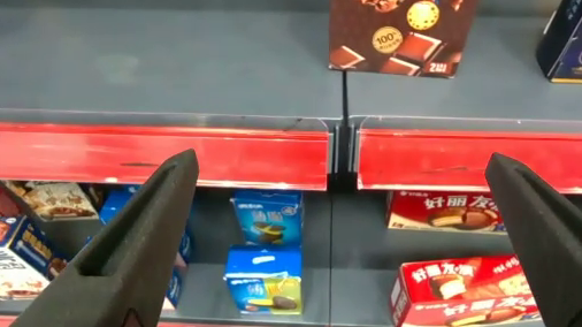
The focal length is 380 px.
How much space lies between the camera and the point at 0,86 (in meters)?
0.284

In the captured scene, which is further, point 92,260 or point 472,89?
point 472,89

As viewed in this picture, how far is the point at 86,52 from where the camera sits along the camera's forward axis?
1.034 ft

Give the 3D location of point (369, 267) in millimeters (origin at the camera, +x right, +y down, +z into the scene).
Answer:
(129, 170, 600)

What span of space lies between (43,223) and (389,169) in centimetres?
66.6

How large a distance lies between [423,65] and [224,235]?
0.479 metres

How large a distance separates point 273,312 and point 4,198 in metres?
0.481

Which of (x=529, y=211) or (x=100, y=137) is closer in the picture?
(x=529, y=211)

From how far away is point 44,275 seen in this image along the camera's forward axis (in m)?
0.550

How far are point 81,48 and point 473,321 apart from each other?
1.866 feet

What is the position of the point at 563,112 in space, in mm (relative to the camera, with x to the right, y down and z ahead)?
(179, -34, 234)

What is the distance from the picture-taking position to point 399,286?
503 millimetres

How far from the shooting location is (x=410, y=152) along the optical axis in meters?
0.241

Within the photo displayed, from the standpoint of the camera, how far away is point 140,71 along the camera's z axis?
0.961ft

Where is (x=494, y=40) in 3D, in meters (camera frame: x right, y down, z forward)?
(0.165, -0.100, 0.296)

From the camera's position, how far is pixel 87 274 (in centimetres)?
8.0

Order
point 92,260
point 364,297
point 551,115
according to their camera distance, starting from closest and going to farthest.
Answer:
point 92,260, point 551,115, point 364,297

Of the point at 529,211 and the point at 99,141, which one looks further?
the point at 99,141

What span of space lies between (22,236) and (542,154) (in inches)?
23.50

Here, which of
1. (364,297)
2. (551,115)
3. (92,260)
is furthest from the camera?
(364,297)

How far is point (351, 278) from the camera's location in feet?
1.940

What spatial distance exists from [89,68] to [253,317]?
40.8cm

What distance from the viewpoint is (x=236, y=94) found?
268 millimetres
